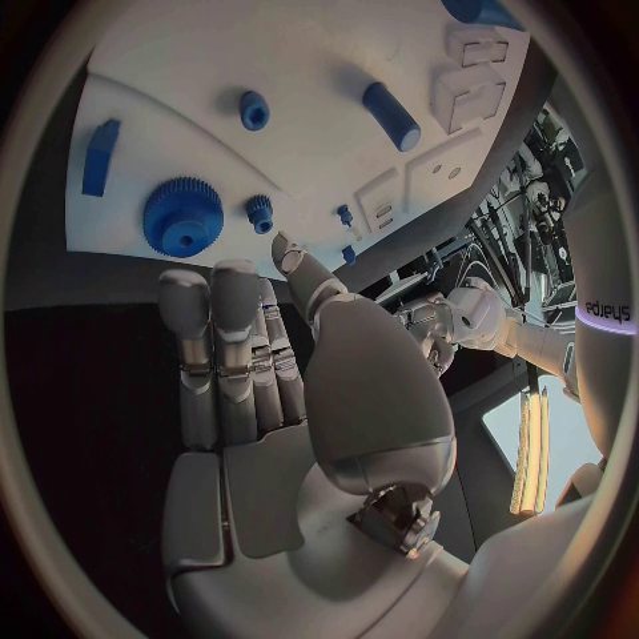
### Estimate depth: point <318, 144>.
10.1 cm

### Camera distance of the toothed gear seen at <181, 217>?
9.0 cm

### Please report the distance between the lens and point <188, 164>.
7.8 cm

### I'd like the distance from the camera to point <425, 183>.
18.3 cm

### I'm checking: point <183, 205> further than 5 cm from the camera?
yep

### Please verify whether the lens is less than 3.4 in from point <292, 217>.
nope

